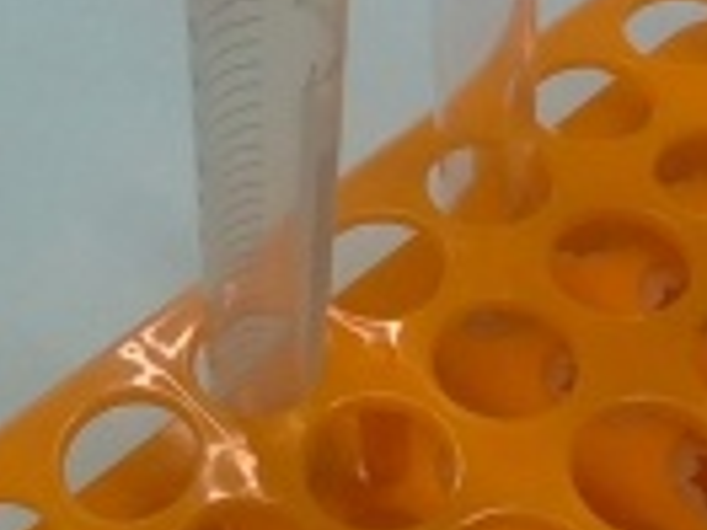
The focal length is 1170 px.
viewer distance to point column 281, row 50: 0.114m.
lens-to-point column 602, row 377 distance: 0.156m.
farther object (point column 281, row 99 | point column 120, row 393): Point column 120, row 393.
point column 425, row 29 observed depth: 0.276m.
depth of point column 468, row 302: 0.165m.
